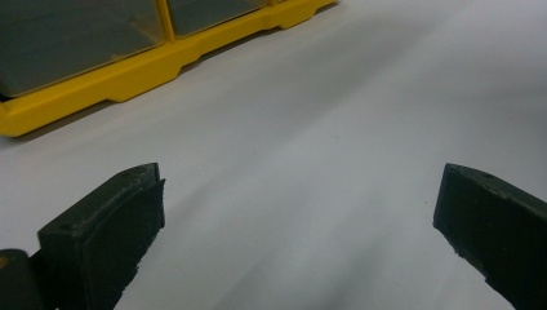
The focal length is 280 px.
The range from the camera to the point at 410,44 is 302mm.
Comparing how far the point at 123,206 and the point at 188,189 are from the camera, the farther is the point at 188,189.
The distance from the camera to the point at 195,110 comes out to 216mm.
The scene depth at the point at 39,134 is 192mm.
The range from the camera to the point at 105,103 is 217mm.
